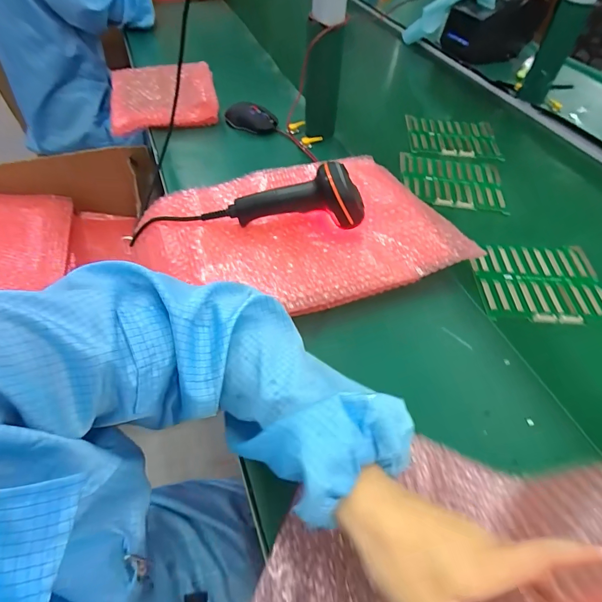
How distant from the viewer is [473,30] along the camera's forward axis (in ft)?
3.461

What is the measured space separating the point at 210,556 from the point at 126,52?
1.186 meters

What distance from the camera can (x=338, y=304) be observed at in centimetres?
47.9

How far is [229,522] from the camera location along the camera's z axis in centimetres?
46.3

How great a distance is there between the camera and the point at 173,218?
517 millimetres

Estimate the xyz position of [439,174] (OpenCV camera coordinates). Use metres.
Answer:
(0.264, -0.241, 0.711)

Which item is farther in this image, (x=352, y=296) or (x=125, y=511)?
(x=352, y=296)

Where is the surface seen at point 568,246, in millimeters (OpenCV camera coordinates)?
(434, -89, 604)

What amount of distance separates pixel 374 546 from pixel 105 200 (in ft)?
3.797

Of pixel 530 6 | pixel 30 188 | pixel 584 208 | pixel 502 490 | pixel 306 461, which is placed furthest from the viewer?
pixel 30 188

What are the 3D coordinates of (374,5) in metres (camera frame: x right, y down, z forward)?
(0.310, -1.237, 1.557)

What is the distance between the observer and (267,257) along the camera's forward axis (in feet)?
1.565

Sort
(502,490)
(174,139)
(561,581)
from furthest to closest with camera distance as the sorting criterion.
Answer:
(174,139) → (502,490) → (561,581)

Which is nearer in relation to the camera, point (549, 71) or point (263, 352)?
point (263, 352)

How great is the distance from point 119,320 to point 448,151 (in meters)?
0.738

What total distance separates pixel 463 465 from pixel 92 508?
0.324m

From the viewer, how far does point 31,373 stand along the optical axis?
8.13 inches

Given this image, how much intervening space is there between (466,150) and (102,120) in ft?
3.384

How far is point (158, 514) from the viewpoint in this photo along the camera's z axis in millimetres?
450

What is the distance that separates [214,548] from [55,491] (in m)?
0.342

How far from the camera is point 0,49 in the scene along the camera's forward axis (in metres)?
1.022

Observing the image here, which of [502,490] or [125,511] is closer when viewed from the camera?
[125,511]

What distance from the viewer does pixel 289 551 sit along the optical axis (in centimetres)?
32.1
